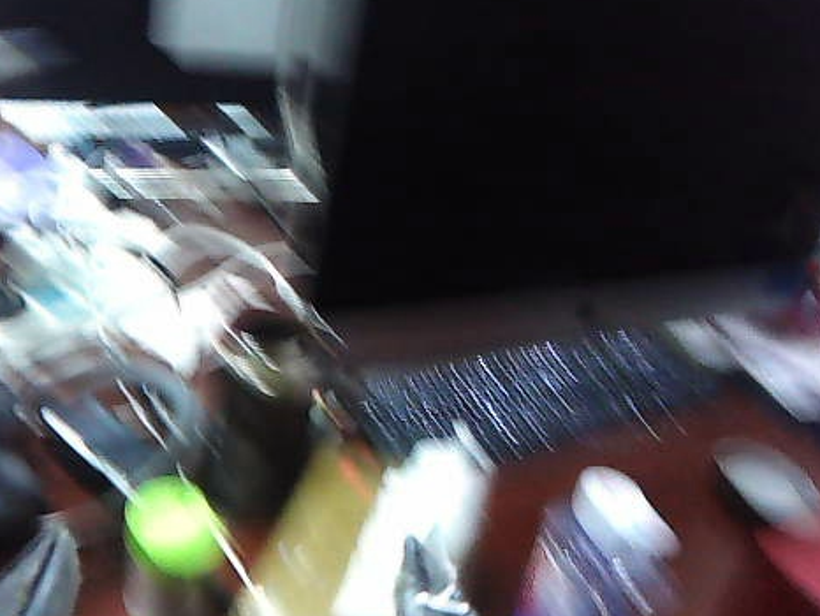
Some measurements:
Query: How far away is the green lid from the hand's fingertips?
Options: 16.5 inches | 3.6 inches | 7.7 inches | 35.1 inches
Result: 16.5 inches
